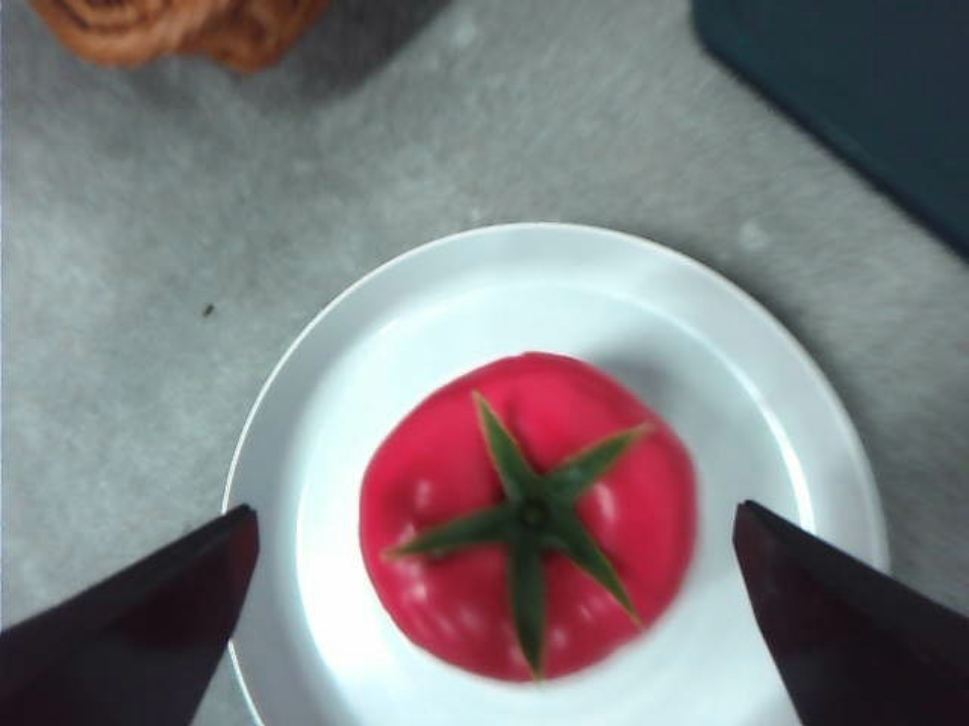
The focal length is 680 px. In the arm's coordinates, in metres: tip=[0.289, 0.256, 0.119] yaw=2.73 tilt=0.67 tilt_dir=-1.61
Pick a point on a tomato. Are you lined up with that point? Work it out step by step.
Tomato: at (432, 477)
Spot straight below the gripper: (527, 526)
Gap right in the picture ≈ -0.022 m
Gap up in the picture ≈ 0.010 m
Picture right, in the arm's axes = (cos(yaw), sin(yaw)) = (cos(2.73), sin(2.73)) = (-0.916, 0.400)
Picture up, in the arm's axes = (-sin(yaw), cos(yaw)) = (-0.400, -0.916)
Move = gap right × picture right + gap up × picture up = -0.022 × (-0.916, 0.400) + 0.010 × (-0.400, -0.916) = (0.016, -0.018) m
Goal = tip + move = (0.289, 0.256) + (0.016, -0.018) = (0.305, 0.238) m
Length of the move = √(0.016² + (-0.018)²) = 0.024 m
Lined up (within 0.02 m)? 0.024 ≥ 0.02, so no
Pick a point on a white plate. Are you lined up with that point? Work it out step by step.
White plate: at (607, 298)
Spot straight below the gripper: (527, 526)
Gap right in the picture ≈ 0.013 m
Gap up in the picture ≈ 0.069 m
Picture right, in the arm's axes = (cos(yaw), sin(yaw)) = (cos(2.73), sin(2.73)) = (-0.916, 0.400)
Picture up, in the arm's axes = (-sin(yaw), cos(yaw)) = (-0.400, -0.916)
Move = gap right × picture right + gap up × picture up = 0.013 × (-0.916, 0.400) + 0.069 × (-0.400, -0.916) = (-0.040, -0.058) m
Goal = tip + move = (0.289, 0.256) + (-0.040, -0.058) = (0.249, 0.198) m
Length of the move = √((-0.040)² + (-0.058)²) = 0.070 m
Lined up (within 0.02 m)? 0.070 ≥ 0.02, so no
